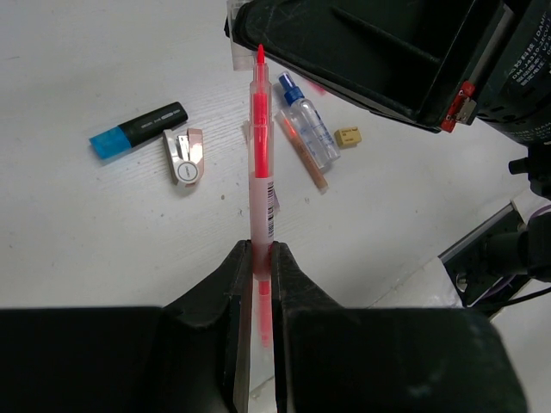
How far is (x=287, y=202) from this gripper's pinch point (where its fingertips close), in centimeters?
27.3

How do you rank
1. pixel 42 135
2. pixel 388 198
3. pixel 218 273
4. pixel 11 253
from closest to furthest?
pixel 218 273 → pixel 11 253 → pixel 42 135 → pixel 388 198

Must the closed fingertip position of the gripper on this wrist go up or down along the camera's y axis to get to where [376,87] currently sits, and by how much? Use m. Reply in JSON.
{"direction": "up", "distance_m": 0.068}

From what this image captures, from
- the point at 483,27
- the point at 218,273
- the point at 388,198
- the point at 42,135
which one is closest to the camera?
the point at 218,273

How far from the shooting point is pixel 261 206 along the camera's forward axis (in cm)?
13.3

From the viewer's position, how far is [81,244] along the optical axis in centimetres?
33.2

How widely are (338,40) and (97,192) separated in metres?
0.305

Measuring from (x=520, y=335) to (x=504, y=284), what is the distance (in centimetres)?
8.4

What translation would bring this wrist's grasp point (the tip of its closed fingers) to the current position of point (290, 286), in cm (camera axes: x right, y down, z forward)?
(0.9, 0.4, -5.8)

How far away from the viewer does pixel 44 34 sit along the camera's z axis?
1.157 ft

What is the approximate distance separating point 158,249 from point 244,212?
10.4cm

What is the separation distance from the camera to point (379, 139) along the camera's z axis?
492 millimetres

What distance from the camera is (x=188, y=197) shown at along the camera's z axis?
0.378 m

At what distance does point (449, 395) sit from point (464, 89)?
136mm

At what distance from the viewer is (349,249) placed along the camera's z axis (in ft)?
1.446

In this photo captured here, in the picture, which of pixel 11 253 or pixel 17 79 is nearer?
pixel 11 253

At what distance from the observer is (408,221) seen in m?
0.484

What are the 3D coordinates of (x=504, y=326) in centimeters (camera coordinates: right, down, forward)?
(34.9, 17.8, 51.5)

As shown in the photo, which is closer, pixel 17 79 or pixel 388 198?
pixel 17 79

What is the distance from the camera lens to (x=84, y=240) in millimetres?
333

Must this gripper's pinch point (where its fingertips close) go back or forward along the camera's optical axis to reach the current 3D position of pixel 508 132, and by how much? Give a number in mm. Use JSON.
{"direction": "forward", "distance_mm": 48}

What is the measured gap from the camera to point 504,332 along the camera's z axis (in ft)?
1.684

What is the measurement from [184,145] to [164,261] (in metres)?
0.127

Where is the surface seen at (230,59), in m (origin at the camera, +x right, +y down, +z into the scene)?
(-0.061, -0.194, 0.428)

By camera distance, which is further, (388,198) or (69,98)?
(388,198)

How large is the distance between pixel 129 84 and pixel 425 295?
1.526 ft

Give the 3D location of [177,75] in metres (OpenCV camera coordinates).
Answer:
(-0.119, -0.162, 0.398)
